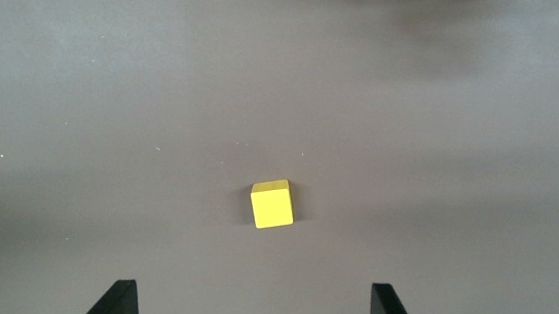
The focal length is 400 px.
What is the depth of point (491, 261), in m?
0.58
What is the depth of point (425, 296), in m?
0.59
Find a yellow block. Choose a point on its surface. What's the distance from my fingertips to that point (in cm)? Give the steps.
Where the fingertips would meet: at (257, 292), depth ≈ 16.4 cm
Yellow block: at (271, 197), depth ≈ 51.1 cm
Ahead = object depth - fingertip depth = 51.1 - 16.4 = 34.7 cm
Right of the fingertips ≈ -0.5 cm
Down from the fingertips ≈ 0.3 cm
Distance = √(ahead² + right² + down²) = √(34.7² + (-0.5)² + 0.3²) = 34.7 cm
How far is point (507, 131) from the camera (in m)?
0.54
